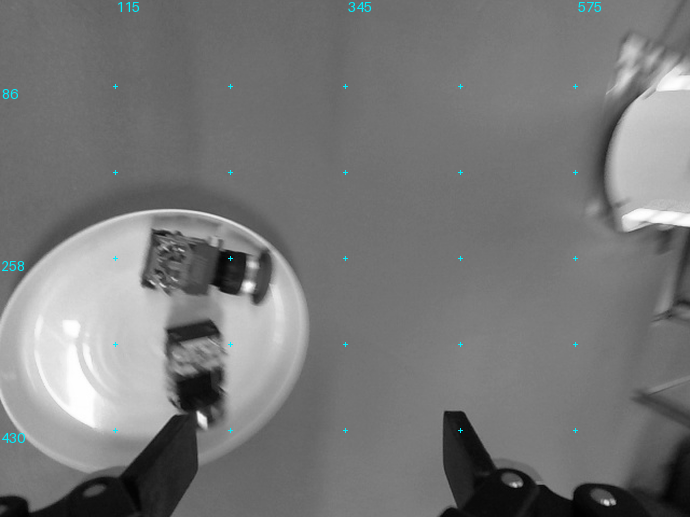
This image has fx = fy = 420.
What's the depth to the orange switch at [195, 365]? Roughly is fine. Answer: 276mm
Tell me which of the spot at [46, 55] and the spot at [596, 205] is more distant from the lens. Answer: The spot at [596, 205]
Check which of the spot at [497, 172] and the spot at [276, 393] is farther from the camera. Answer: The spot at [497, 172]
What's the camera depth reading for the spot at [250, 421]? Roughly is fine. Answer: 325mm
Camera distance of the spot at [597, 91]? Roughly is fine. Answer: 444mm
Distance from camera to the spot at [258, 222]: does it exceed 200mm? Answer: Yes
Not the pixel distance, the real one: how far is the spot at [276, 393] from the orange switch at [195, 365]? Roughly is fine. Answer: 77mm
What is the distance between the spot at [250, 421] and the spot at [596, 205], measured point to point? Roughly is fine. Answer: 452mm
